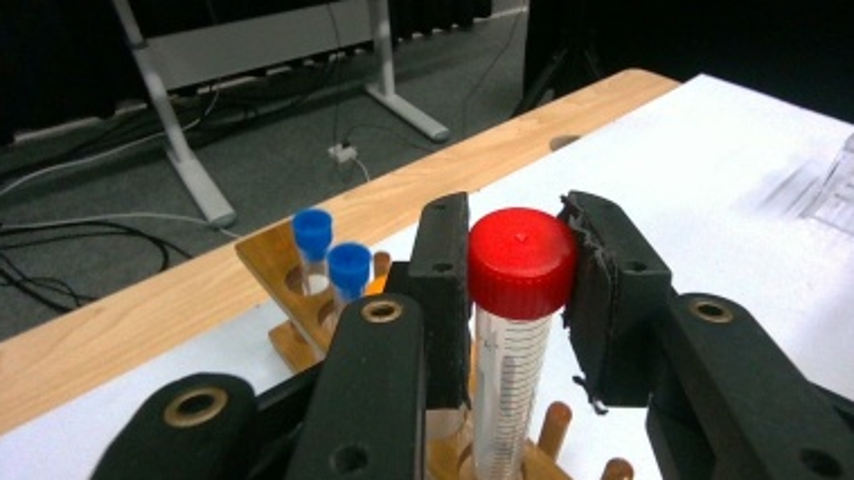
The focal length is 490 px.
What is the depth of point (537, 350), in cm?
9.4
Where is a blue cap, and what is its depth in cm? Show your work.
Location: (314, 219)
Opposite edges: (313, 208), (313, 260)
Size in pixels = 260 - 208 = 52 px
Actual size: about 2.2 cm
Distance = focal length * actual size / size in pixels = 490 * 2.2 / 52 = 20.7 cm
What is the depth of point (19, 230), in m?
1.299
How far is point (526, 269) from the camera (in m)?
0.080
